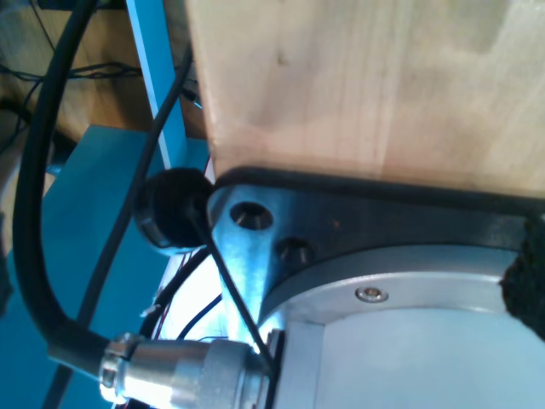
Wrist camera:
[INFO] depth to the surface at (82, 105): 134.9 centimeters
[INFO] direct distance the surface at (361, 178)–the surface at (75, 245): 112.7 centimeters
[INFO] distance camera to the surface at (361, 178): 13.2 centimeters
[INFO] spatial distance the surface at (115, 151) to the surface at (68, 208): 19.8 centimeters
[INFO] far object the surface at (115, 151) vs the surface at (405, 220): the surface at (115, 151)
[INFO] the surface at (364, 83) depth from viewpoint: 11.1 centimeters
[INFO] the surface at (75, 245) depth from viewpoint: 115.8 centimeters
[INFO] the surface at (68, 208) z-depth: 121.6 centimeters
